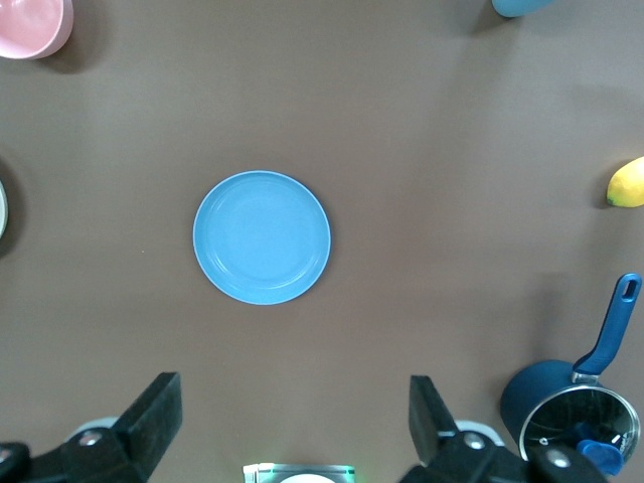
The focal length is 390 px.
Prompt: Would the blue plate at 263,231 remain out ahead of the end effector after it moves 0.2 m forward?
Response: yes

Prompt: Determine the lateral and vertical displacement of the end effector required to align it with the blue plate at 263,231 in the gripper's frame. Answer in m.
Response: 0.077 left and 0.027 up

